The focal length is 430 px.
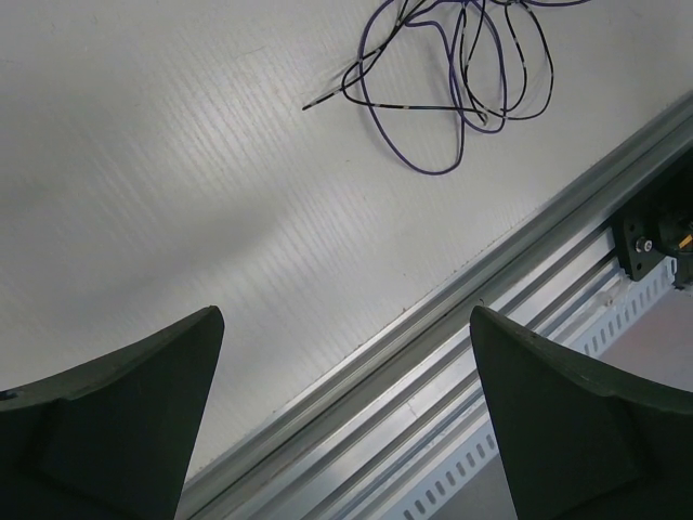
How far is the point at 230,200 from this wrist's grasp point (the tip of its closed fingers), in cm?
9.8

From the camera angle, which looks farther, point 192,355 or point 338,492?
point 338,492

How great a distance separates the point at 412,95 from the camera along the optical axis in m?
0.24

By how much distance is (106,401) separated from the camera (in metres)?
0.08

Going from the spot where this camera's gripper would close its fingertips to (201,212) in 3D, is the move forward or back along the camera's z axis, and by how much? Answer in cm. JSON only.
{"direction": "forward", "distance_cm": 5.7}

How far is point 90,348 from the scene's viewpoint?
0.654 ft

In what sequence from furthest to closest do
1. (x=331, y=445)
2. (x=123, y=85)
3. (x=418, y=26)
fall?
(x=331, y=445) → (x=418, y=26) → (x=123, y=85)

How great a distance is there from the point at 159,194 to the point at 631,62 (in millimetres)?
343

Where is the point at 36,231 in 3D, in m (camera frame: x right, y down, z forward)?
(-0.133, -0.015, 0.179)

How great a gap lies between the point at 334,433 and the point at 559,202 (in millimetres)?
233

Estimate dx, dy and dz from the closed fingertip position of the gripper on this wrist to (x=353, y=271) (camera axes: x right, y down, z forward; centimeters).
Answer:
(0.4, -1.4, 10.3)

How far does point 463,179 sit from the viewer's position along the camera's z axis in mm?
272

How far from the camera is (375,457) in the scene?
294mm

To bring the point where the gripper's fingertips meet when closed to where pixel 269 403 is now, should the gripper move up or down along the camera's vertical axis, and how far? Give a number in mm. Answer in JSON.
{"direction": "down", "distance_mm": 63}

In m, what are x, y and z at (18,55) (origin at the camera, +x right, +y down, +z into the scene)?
(-0.129, -0.082, 0.164)

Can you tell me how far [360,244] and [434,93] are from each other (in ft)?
0.32

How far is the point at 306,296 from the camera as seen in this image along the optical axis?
24.3cm

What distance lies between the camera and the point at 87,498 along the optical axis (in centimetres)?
7.5

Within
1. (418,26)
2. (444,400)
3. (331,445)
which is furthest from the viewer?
(444,400)

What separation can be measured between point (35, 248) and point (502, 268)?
11.00 inches

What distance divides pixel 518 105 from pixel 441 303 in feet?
0.46

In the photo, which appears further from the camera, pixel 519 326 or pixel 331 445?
pixel 331 445

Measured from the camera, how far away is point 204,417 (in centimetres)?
23.3

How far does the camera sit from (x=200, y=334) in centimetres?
12.9

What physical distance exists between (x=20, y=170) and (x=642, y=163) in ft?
1.37

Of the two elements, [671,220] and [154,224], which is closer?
[154,224]

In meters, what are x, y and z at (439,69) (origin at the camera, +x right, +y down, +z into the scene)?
(0.052, -0.114, 0.245)
